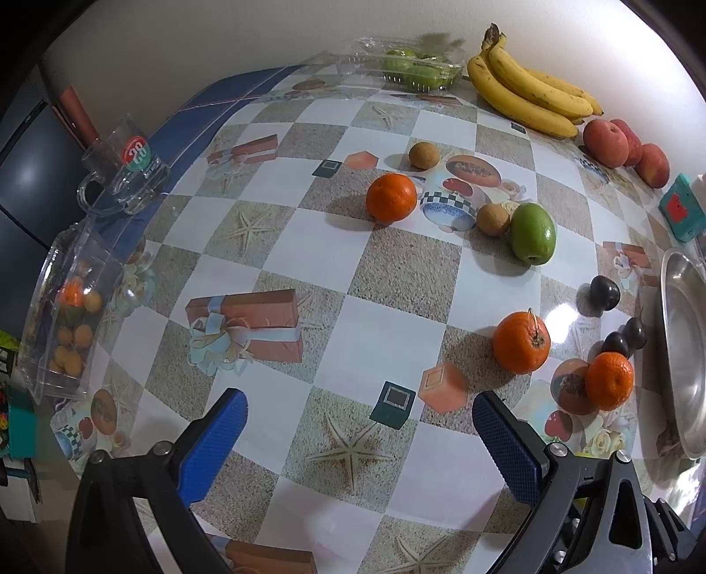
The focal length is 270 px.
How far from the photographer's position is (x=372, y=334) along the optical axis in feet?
0.542

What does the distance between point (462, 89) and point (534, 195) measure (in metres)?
0.235

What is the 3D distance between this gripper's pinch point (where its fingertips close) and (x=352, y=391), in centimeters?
2.7

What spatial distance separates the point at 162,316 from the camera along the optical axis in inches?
7.20

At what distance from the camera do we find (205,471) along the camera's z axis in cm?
6.6

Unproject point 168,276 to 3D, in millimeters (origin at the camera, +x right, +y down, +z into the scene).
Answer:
(-167, -30, 196)

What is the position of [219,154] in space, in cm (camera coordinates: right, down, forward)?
(-16.4, -18.6, 25.2)

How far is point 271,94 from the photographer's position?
0.987 ft

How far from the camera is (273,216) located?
0.674 ft

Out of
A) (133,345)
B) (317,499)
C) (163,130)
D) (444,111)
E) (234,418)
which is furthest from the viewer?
(163,130)

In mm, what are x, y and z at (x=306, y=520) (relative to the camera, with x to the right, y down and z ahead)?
(-31, 127, 126)

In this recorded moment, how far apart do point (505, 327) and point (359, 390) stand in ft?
0.300

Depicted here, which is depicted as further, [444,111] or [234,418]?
[444,111]

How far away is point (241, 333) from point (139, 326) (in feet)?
0.372

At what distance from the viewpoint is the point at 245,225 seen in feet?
0.673

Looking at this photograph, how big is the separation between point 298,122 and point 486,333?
0.949 ft

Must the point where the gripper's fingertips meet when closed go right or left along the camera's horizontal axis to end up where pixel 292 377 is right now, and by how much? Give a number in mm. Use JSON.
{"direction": "left", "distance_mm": 40}

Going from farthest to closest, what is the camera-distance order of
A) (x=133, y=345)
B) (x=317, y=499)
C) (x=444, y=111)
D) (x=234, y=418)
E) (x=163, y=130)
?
1. (x=163, y=130)
2. (x=444, y=111)
3. (x=133, y=345)
4. (x=317, y=499)
5. (x=234, y=418)

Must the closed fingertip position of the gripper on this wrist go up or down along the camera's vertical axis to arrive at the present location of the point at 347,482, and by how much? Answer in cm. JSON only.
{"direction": "down", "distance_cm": 6.5}

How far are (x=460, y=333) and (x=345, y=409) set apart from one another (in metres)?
0.084

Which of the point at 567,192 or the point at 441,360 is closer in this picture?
the point at 441,360

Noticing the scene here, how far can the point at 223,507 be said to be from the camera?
0.424 feet

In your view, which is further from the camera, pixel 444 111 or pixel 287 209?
pixel 444 111

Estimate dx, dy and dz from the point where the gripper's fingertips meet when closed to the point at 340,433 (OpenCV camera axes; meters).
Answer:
(-0.010, 0.036, 0.015)

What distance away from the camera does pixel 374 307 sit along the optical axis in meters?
0.171

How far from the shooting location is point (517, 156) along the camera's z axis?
0.694 feet

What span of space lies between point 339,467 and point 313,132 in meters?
0.301
